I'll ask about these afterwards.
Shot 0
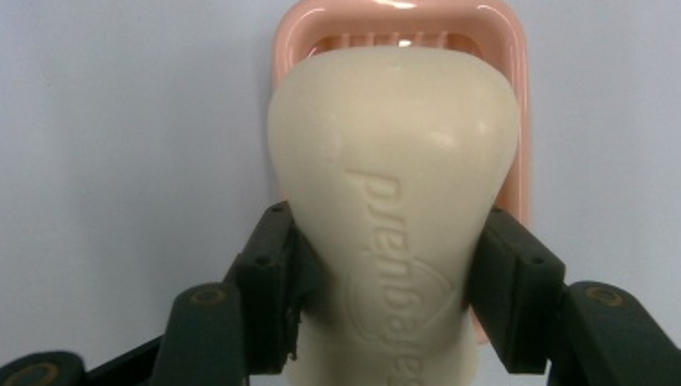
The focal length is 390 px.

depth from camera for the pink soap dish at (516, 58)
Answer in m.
0.137 metres
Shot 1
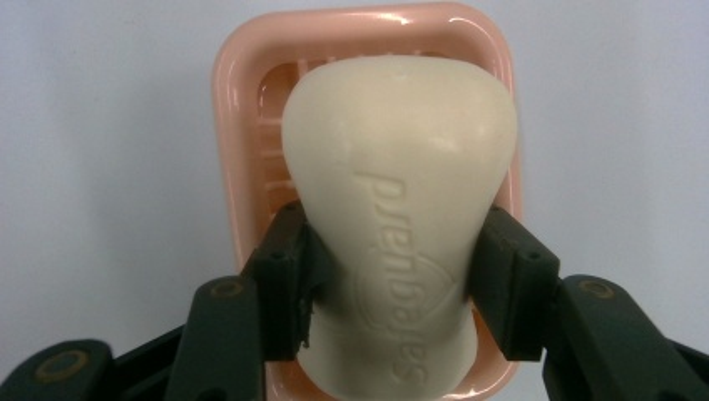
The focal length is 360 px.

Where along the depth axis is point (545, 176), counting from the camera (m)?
0.144 metres
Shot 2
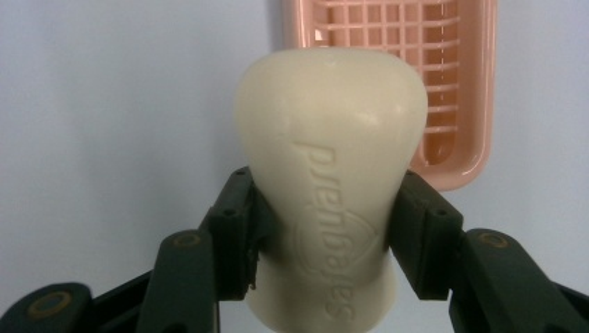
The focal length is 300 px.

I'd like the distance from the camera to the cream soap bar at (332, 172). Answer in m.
0.073 metres
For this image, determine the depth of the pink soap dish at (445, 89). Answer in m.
0.143 metres
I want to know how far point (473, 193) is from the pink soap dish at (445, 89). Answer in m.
0.068 metres
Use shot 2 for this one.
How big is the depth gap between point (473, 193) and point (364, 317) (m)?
0.086 metres
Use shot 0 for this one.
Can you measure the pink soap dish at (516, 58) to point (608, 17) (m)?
0.063 metres
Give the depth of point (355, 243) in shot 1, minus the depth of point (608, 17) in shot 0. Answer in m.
-0.086 metres
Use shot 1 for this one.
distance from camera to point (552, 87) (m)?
0.138 metres
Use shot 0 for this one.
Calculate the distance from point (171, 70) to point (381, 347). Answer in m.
0.121 metres
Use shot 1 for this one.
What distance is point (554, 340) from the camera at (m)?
0.069 metres
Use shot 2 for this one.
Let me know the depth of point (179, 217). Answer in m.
0.154 metres
